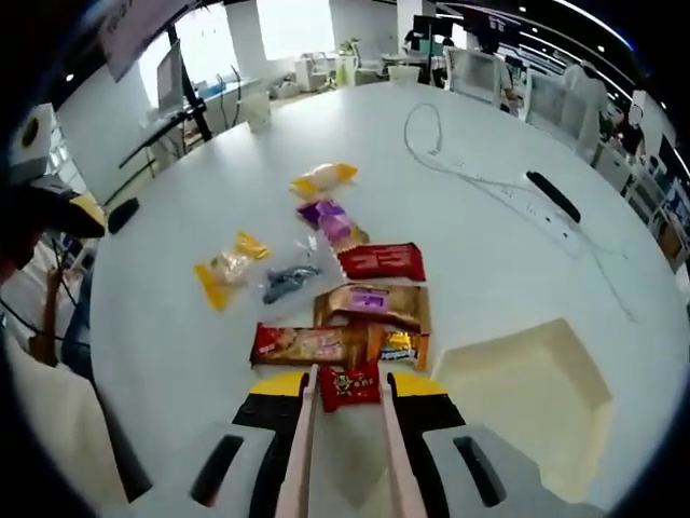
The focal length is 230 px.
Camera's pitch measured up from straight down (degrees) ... 36
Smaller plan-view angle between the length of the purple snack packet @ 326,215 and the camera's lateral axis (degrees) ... 54
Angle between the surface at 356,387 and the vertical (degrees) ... 84
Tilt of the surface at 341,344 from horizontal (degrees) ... 5
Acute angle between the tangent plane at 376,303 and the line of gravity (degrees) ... 85
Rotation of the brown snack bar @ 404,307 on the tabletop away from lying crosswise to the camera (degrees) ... 5
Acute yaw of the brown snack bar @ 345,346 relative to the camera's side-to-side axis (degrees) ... 1
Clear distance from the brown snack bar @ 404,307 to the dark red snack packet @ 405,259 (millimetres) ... 10
